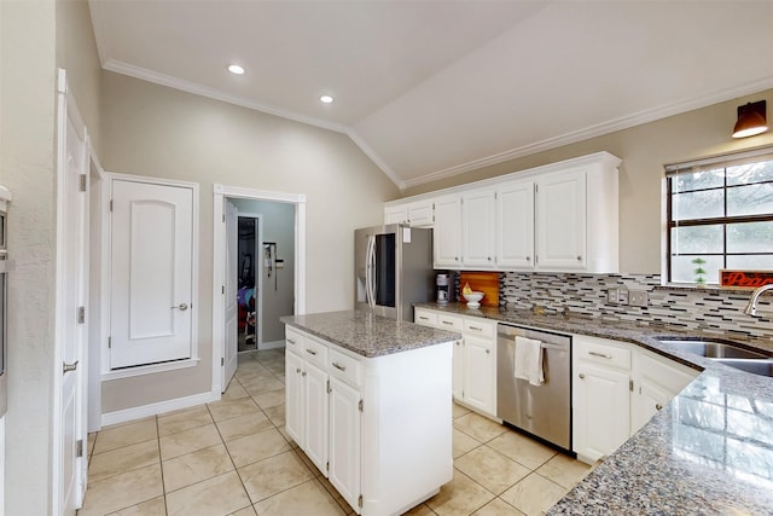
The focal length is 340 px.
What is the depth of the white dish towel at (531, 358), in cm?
262.5
